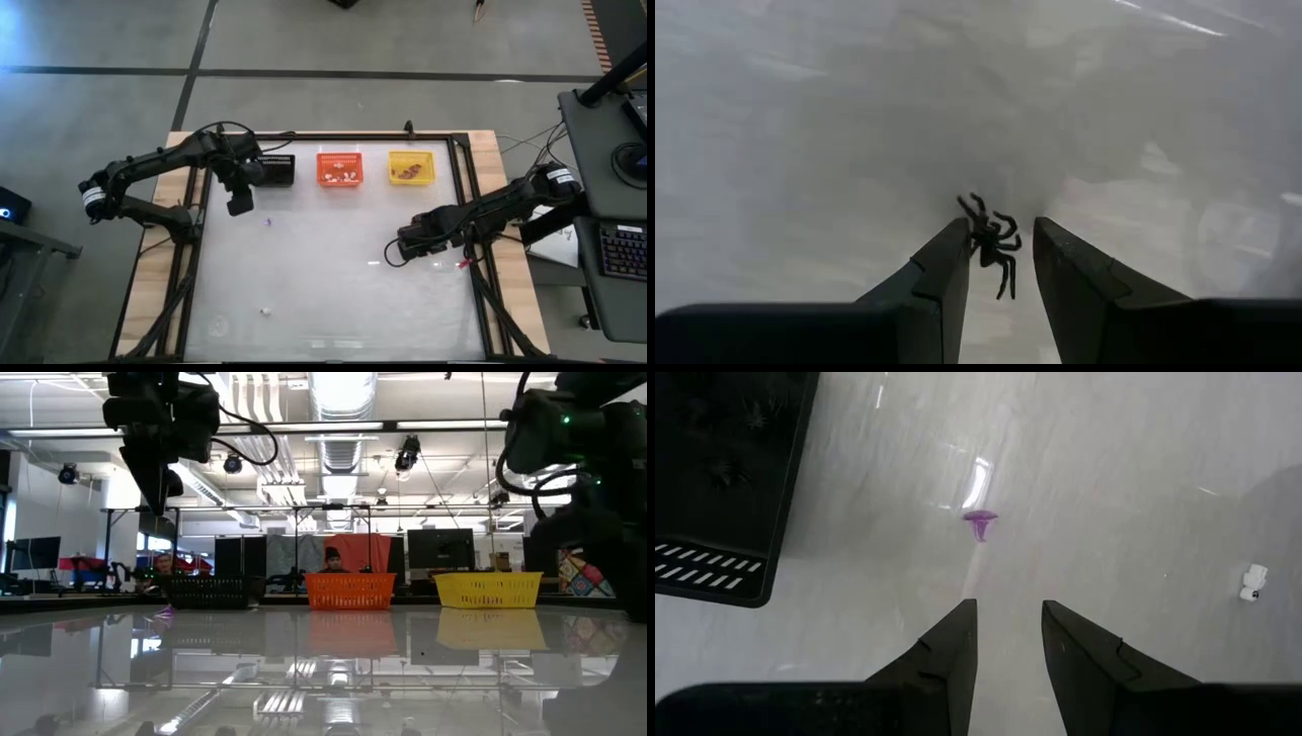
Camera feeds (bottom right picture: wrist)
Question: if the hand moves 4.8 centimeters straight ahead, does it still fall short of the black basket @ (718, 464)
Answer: yes

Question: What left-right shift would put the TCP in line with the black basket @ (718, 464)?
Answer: left: 167 millimeters

